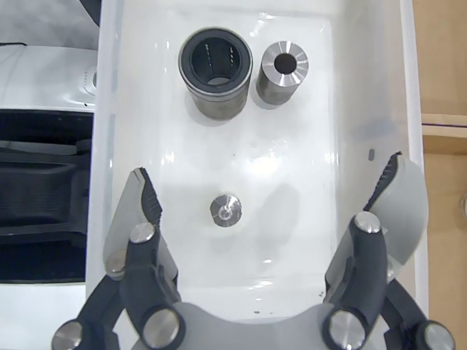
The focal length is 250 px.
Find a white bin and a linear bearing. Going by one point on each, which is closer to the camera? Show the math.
White bin: pixel (408, 51), depth: about 15.8 cm
Linear bearing: pixel (215, 73), depth: about 22.7 cm
Compare the depths: 15.8 < 22.7
Answer: white bin
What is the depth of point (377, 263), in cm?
7.5
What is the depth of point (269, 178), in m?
0.239
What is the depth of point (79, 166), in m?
0.509
